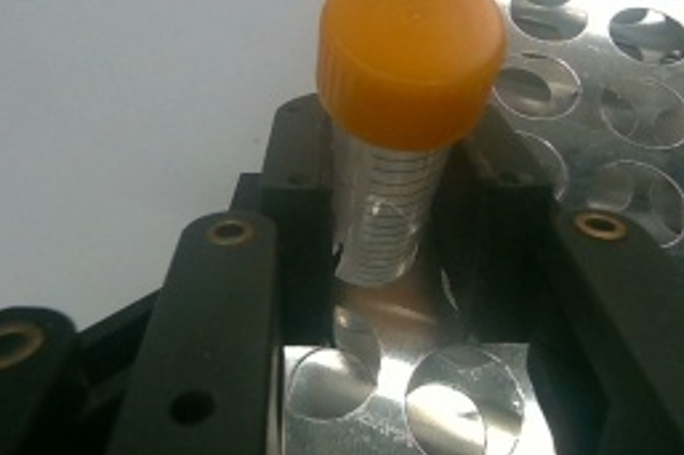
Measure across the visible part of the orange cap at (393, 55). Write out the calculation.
Actual size: about 1.7 cm
Edges: (320, 55), (504, 55)
Apparent size = 504 - 320 = 184 px
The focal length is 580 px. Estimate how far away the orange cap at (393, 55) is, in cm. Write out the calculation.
Distance from the camera = focal length * actual size / apparent size = 580 * 1.7 / 184 = 5.4 cm
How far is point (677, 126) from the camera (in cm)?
12.2
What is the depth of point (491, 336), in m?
0.08
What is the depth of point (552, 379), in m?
0.07
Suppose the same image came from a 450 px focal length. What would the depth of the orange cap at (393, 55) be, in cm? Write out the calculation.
Distance from the camera = focal length * actual size / apparent size = 450 * 1.7 / 184 = 4.2 cm
